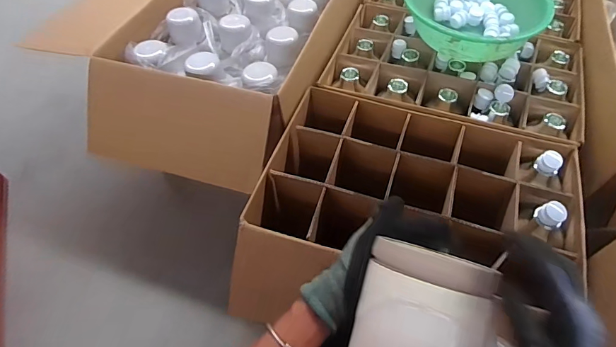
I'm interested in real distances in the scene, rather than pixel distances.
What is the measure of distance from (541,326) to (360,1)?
1010mm

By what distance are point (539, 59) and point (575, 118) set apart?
8.30 inches

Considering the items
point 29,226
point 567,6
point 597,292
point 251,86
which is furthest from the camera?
point 29,226

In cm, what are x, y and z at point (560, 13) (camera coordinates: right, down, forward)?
(74.3, -47.1, 106.1)

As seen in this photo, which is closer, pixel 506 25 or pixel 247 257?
pixel 247 257

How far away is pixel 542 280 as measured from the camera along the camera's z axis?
30.0 cm

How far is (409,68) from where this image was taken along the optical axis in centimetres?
93.2

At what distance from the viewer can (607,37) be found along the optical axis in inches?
33.69

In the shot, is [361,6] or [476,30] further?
[361,6]

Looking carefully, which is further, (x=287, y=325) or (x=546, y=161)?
(x=546, y=161)

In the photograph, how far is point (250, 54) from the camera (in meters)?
1.032

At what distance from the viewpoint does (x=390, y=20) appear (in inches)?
41.37

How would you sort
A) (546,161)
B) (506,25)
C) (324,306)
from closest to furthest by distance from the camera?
(324,306)
(546,161)
(506,25)

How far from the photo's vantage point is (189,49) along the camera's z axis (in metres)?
0.941

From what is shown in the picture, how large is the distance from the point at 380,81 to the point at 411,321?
68.3 cm

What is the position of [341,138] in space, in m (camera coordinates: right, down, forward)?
(0.071, -0.073, 0.812)

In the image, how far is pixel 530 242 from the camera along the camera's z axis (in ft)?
1.029

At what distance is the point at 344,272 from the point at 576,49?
92.5cm

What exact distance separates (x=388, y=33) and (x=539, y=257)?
0.878 meters

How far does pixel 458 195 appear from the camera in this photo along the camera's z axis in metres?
0.759

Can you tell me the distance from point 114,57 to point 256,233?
0.582 metres

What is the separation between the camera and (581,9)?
1.022 metres

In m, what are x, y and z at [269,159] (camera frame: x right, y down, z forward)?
(-0.073, -0.029, 0.810)
